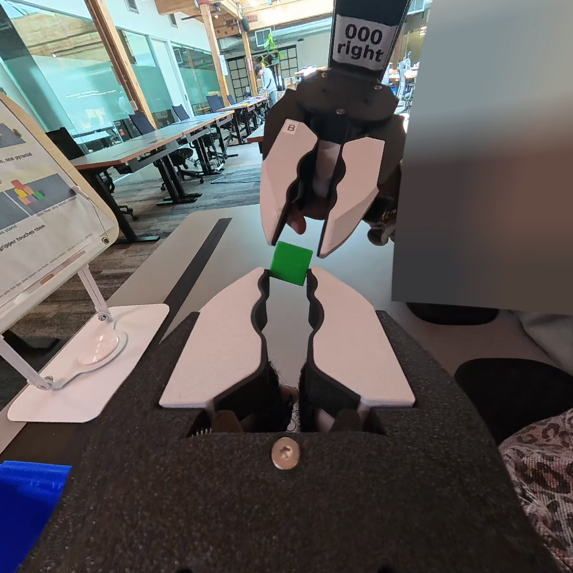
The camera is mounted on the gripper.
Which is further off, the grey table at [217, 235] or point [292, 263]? I'd go with the grey table at [217, 235].
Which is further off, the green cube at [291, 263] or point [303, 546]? I'd go with the green cube at [291, 263].
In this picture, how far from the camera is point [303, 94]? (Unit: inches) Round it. Around 7 inches.
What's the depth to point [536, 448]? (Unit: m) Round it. Close to 0.19 metres.
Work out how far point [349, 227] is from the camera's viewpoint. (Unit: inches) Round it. Close to 6 inches.
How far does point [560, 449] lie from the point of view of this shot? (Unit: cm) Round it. 18 centimetres, roughly.
